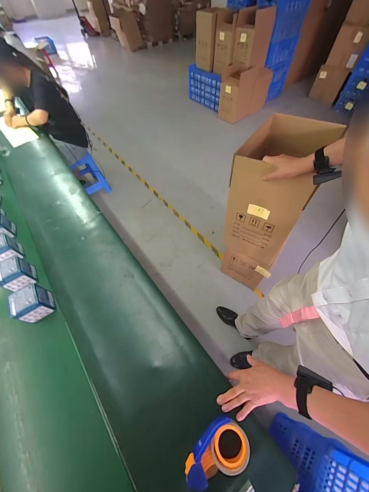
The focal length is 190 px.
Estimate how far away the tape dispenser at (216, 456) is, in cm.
41.9
